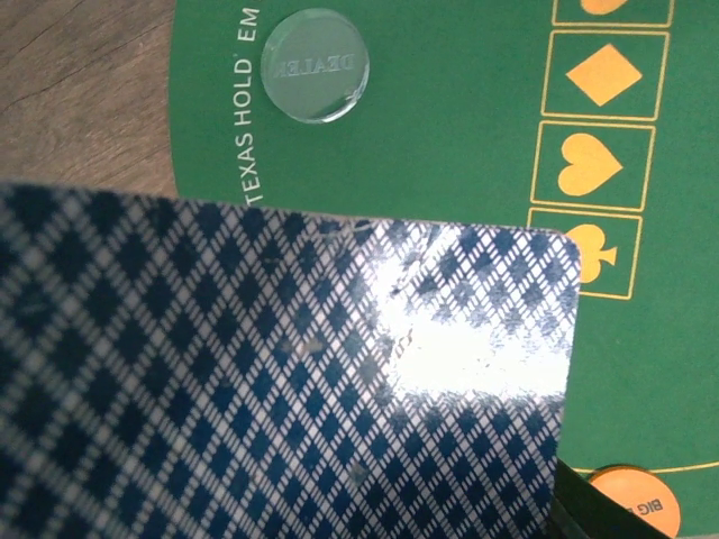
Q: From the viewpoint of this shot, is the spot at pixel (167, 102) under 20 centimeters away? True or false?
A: False.
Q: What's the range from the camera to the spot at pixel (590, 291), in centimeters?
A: It's roughly 23.0 centimeters from the lens.
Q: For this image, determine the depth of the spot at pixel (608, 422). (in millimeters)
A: The spot at pixel (608, 422) sits about 232 millimeters away.
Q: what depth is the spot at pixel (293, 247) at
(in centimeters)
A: Approximately 5.3 centimeters.
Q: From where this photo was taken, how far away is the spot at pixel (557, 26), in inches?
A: I'd say 8.8 inches.
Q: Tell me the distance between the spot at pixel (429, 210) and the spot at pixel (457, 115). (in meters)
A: Around 0.053 meters.
